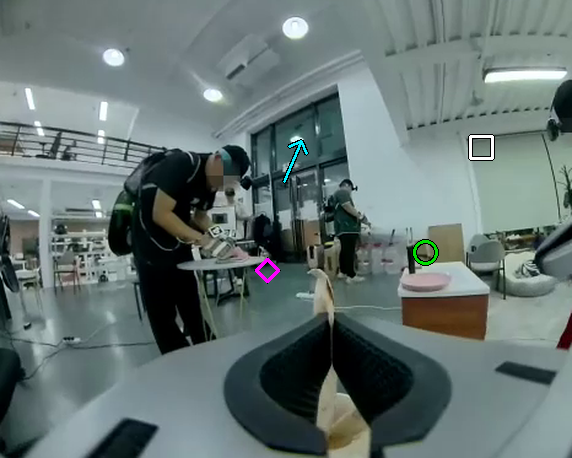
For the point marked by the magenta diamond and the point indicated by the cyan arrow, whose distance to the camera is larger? The point indicated by the cyan arrow
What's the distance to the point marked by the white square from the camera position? 2.05m
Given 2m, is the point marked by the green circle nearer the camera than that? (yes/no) No
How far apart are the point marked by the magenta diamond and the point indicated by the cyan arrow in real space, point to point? 3.32m
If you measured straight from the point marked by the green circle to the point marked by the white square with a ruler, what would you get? 2.34m
